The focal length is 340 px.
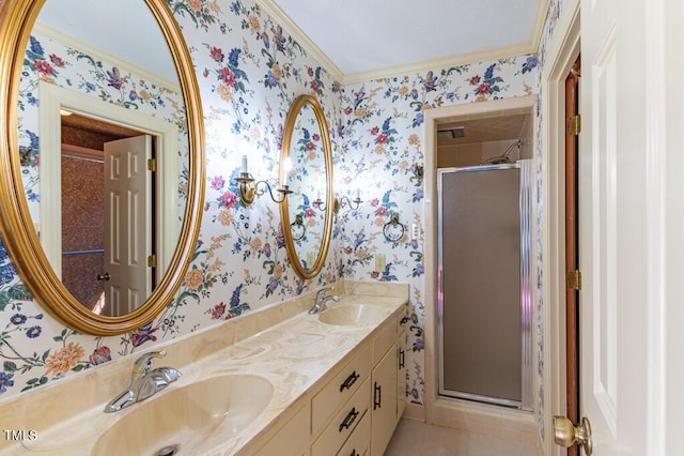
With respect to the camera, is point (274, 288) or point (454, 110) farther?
point (454, 110)

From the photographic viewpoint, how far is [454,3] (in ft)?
5.74

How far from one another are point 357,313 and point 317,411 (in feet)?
3.69

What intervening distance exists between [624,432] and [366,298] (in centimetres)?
209

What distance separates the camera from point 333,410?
130 centimetres

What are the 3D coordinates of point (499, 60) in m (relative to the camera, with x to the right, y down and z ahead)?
(1.05, -1.11, 2.25)

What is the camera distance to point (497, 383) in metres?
2.53

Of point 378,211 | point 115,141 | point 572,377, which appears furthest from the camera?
point 378,211

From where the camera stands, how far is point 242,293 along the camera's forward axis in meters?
1.58

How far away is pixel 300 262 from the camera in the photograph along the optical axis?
2055 millimetres

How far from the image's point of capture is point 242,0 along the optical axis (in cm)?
160

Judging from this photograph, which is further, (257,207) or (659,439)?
(257,207)

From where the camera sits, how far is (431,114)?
241 centimetres

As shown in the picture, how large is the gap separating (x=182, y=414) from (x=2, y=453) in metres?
0.42

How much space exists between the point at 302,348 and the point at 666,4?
4.62ft

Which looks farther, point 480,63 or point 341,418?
point 480,63

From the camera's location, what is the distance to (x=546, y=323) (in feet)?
5.77

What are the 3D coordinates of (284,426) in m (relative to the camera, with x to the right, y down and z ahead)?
(-0.16, 0.57, 0.97)

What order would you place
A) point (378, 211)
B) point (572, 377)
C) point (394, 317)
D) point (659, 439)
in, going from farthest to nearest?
point (378, 211), point (394, 317), point (572, 377), point (659, 439)

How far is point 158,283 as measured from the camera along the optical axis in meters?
1.19

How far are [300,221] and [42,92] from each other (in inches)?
53.4

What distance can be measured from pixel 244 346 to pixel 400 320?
3.95 feet

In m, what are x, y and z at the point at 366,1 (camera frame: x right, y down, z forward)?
(0.12, -1.15, 1.73)
